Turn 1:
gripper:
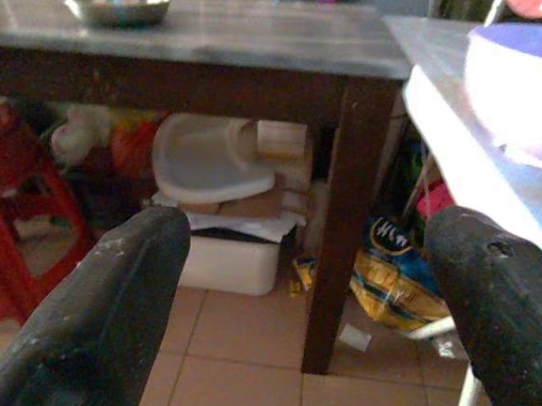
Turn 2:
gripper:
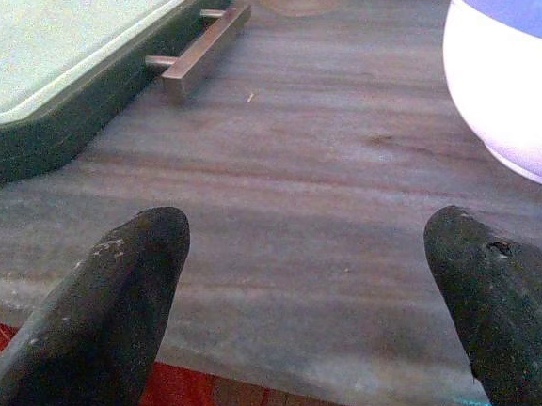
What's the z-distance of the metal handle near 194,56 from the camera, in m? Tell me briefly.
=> The metal handle near 194,56 sits about 0.207 meters away.
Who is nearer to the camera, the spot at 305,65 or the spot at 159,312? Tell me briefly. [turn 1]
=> Going with the spot at 159,312.
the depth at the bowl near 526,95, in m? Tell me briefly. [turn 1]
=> The bowl near 526,95 sits about 0.197 meters away.
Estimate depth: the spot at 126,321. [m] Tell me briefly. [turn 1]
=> I'd say 0.065 meters.
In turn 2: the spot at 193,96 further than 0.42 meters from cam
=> Nope
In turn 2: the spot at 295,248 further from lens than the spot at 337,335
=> Yep
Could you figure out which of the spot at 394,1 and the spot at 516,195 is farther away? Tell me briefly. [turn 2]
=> The spot at 394,1, by depth.
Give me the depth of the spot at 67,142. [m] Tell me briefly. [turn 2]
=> Looks like 0.158 meters.
